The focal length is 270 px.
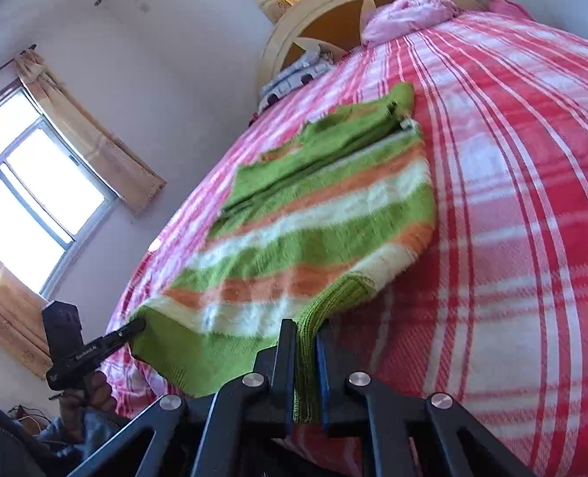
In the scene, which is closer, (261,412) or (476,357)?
(261,412)

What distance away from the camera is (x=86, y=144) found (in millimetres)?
1328

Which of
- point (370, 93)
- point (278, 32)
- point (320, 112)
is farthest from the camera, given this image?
point (278, 32)

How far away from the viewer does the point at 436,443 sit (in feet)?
0.15

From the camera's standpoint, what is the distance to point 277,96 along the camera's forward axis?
158.3 cm

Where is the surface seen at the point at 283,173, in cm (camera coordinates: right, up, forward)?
(-1.9, 11.2, 45.1)

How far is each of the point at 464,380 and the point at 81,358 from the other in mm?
371

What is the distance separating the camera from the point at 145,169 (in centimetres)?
157.4

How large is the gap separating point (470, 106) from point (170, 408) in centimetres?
38.7

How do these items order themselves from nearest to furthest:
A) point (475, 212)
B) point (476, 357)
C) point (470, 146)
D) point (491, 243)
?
point (476, 357), point (491, 243), point (475, 212), point (470, 146)

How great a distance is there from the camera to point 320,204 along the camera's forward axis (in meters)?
0.31

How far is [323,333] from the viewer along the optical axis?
105 millimetres

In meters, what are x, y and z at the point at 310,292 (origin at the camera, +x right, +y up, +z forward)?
(0.013, -0.042, 0.210)

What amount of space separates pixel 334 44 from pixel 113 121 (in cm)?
167.5

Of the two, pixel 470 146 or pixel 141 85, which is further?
pixel 141 85

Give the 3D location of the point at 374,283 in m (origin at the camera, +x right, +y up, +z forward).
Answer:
(0.041, -0.023, 0.130)

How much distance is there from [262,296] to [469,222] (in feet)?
0.62

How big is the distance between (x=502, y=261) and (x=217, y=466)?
171mm

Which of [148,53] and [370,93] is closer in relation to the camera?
[370,93]

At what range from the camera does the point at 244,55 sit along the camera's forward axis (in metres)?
1.77

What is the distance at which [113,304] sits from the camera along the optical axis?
138.4 centimetres

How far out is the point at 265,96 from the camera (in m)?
1.64

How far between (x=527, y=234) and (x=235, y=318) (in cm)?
25.8
